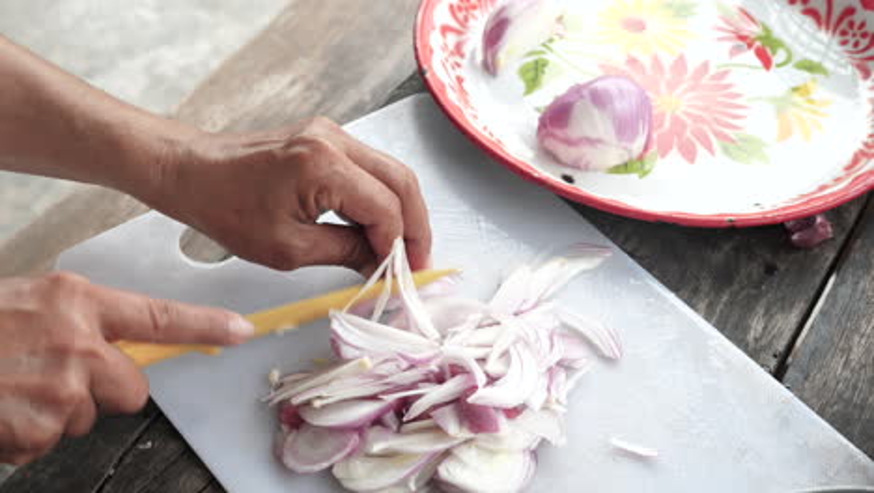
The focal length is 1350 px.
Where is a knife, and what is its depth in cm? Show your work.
Pixel: (273, 318)
Edges: (127, 355), (452, 269)
Size in pixels = sqrt((452 - 127)**2 + (355 - 269)**2) = 336 px
Physical size ~ 19.0 cm
Depth = focal length * physical size / size in pixels = 1350 * 19.0 / 336 = 76.3 cm
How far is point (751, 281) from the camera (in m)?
0.827
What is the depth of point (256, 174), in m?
0.757
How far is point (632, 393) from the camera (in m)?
0.770
